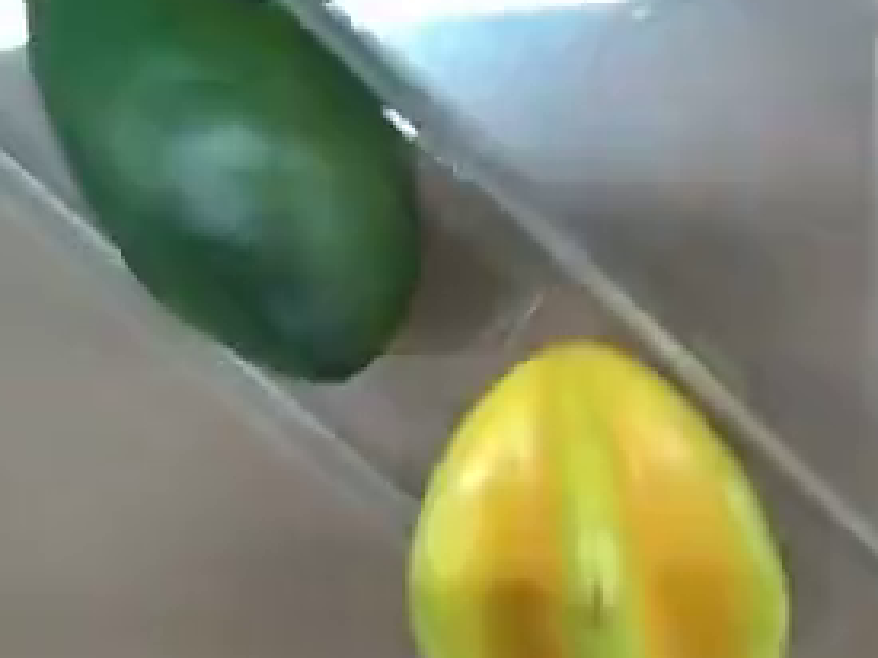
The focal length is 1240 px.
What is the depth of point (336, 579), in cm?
32.0
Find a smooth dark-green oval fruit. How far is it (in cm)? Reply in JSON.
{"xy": [225, 154], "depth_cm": 21.4}
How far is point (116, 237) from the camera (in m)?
0.224
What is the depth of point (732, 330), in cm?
31.0
